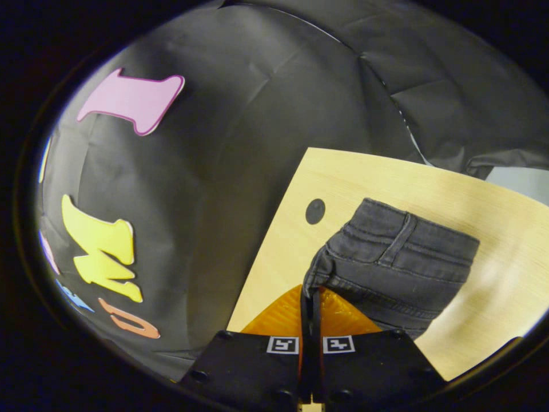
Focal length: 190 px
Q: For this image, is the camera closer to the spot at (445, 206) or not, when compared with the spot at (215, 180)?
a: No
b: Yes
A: b
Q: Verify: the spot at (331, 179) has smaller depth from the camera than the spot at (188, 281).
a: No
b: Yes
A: b
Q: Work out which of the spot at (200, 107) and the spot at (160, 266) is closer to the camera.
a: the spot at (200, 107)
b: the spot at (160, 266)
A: a
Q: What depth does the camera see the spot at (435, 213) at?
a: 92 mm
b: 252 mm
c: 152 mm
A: c
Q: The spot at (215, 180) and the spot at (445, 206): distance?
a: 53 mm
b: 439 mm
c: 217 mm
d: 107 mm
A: b
